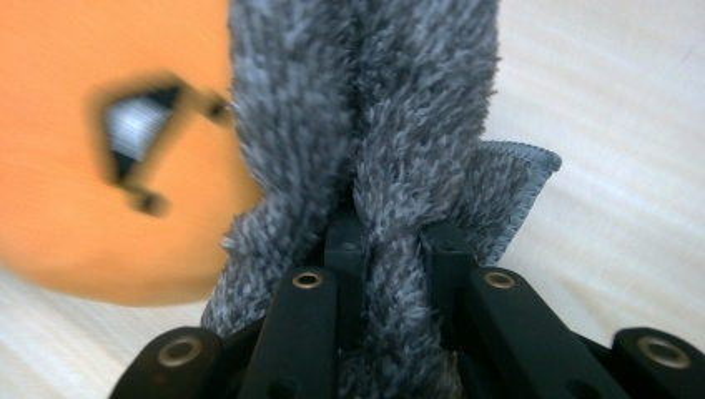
Along the viewing direction, how far away is the spot at <215, 261>? No need to be exact. Reply in plain English.

It's about 4 inches away.

what depth is the spot at <421, 39> at
No need to be exact. Reply in plain English.

Somewhere near 3 inches.

What depth would a depth sensor at the camera report for the spot at <547, 344>? No need to be exact. Reply in plain English.

The spot at <547, 344> sits about 2 inches away.

nearer the camera? the spot at <604, 102> or the spot at <251, 278>
Reply in plain English.

I'd say the spot at <251, 278>.

the spot at <667, 316> vs the spot at <464, 45>, which is further away
Reply in plain English.

The spot at <667, 316>, by depth.

how far apart the spot at <667, 316> and the spot at <464, 45>
No need to be exact. Reply in plain English.

6 inches

